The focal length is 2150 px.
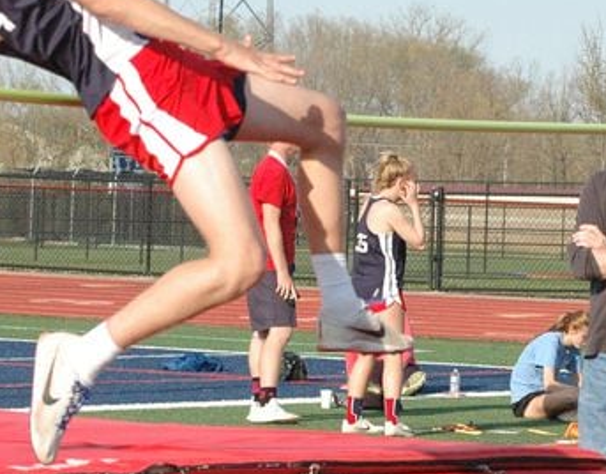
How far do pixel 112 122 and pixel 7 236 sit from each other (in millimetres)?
39207

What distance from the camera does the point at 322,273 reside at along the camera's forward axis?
575 centimetres

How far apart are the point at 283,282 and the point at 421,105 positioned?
67252mm

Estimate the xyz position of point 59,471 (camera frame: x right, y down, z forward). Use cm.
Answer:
(-64, 61, 564)

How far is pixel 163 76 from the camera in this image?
528cm

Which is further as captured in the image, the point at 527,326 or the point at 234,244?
the point at 527,326

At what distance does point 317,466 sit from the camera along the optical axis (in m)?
6.11

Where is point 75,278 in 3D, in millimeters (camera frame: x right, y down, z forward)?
(-3495, 638, 32931)

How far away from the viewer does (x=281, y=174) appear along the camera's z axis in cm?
1189

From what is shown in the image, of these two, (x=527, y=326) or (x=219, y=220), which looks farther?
(x=527, y=326)

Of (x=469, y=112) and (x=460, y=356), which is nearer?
(x=460, y=356)

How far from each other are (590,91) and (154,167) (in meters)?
43.3

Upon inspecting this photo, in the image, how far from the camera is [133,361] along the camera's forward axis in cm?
1751

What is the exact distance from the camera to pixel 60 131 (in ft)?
233

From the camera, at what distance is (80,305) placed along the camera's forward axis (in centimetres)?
2632

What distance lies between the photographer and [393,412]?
1231 cm

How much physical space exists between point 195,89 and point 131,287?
25045 millimetres

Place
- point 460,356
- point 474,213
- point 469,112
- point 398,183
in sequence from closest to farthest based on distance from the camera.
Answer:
1. point 398,183
2. point 460,356
3. point 474,213
4. point 469,112

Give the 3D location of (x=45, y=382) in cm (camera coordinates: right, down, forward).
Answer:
(-64, 36, 532)

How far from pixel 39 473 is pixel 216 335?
16.4 m

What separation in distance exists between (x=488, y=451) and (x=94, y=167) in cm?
6238

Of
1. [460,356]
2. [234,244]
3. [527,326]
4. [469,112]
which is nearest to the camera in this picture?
[234,244]

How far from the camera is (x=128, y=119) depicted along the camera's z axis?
5.32 meters
